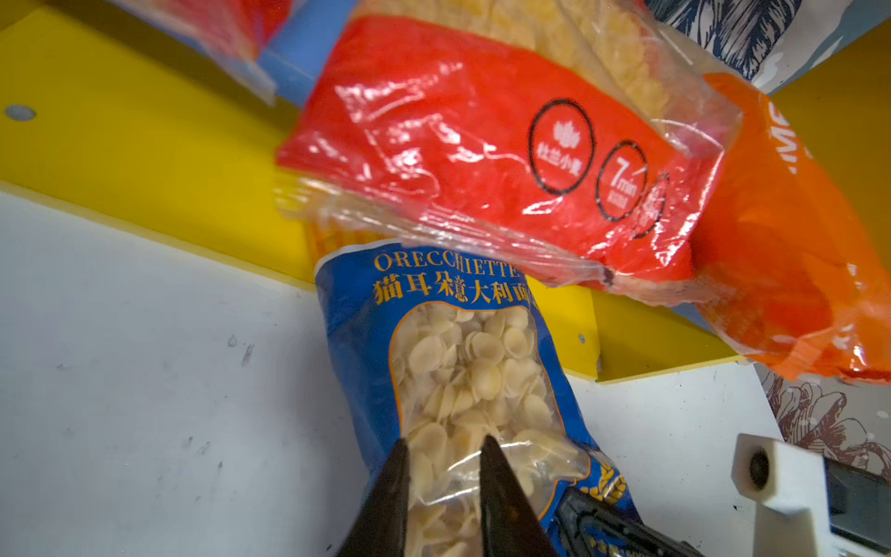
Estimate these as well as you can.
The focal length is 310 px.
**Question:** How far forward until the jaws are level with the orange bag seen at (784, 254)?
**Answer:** Approximately 48 millimetres

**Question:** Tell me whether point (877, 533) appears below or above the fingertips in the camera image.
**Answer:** Below

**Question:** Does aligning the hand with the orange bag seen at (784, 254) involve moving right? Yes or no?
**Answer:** Yes

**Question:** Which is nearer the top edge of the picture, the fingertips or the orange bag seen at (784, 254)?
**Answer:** The orange bag seen at (784, 254)

